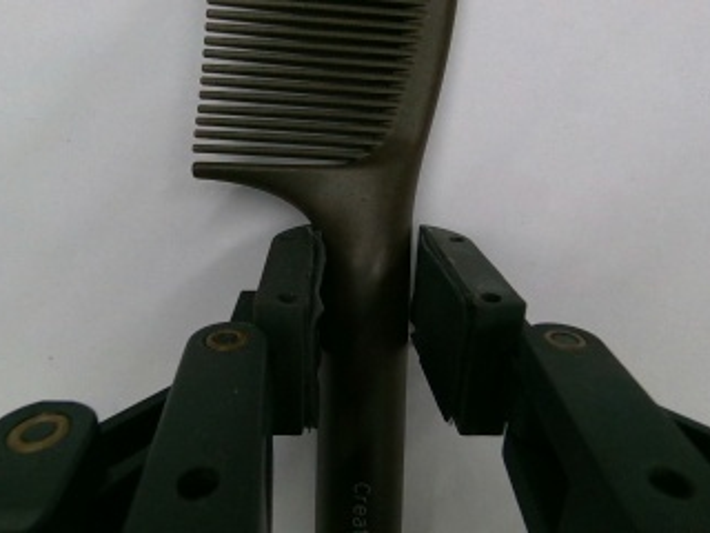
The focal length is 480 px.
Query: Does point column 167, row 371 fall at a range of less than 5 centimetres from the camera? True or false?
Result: False
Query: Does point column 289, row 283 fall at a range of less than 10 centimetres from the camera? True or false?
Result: True
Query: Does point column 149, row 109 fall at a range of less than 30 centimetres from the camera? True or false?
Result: True
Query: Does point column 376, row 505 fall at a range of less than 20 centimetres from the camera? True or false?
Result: True
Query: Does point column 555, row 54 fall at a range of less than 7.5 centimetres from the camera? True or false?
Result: False
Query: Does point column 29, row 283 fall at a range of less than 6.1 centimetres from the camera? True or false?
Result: False
